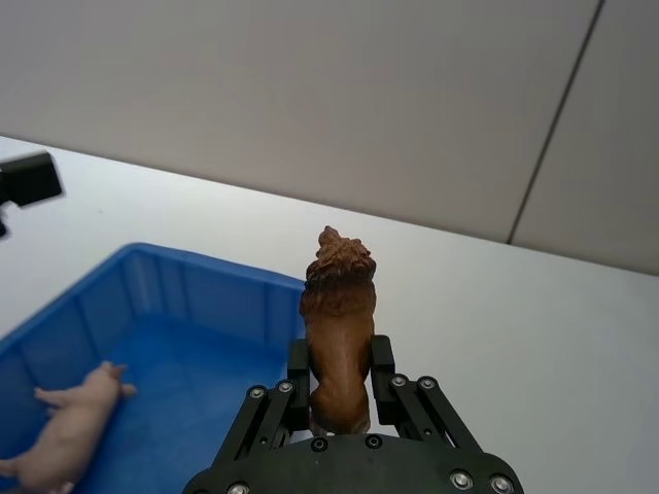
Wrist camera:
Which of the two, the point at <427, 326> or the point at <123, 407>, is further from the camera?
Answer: point at <427, 326>
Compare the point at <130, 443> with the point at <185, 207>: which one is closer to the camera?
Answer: point at <130, 443>
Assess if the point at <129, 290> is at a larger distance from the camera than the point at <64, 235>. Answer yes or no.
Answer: No.
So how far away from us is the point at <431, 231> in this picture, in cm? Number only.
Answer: 53.3
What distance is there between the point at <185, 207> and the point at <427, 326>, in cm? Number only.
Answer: 34.2
